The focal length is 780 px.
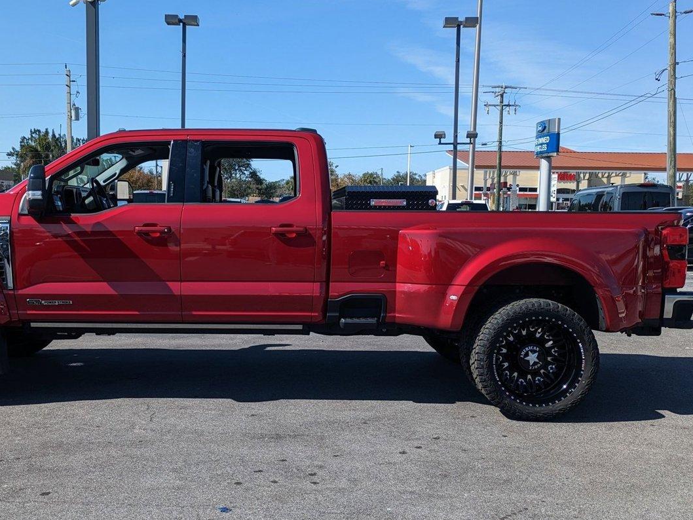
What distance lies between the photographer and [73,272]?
5.62 m

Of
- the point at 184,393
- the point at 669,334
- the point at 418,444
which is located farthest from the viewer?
the point at 669,334

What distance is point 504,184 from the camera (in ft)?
234

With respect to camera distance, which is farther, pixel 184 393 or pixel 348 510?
pixel 184 393

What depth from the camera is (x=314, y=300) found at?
5.76 metres

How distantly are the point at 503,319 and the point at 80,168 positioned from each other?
3345 mm

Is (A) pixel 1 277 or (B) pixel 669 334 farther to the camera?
(B) pixel 669 334

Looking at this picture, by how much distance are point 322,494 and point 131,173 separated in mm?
3445

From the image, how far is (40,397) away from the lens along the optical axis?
595 centimetres

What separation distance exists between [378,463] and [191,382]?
7.94 feet

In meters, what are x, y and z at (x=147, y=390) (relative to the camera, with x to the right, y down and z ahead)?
(-1.61, 1.06, 6.19)

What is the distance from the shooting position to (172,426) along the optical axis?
520 cm

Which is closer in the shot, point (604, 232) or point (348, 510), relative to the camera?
point (348, 510)

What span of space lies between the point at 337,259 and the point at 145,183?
7.41 feet

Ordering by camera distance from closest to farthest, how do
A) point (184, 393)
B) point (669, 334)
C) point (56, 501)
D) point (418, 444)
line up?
point (56, 501), point (418, 444), point (184, 393), point (669, 334)

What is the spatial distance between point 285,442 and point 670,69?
33.1m

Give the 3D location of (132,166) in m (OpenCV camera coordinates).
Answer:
(-1.74, -0.76, 6.23)

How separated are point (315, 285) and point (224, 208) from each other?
2.89 ft

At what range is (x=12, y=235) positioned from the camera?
5.54 m

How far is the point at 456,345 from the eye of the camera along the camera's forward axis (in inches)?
279

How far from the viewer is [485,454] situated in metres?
4.88

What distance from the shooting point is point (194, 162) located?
585 cm

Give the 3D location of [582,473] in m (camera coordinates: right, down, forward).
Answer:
(1.35, 1.23, 4.57)
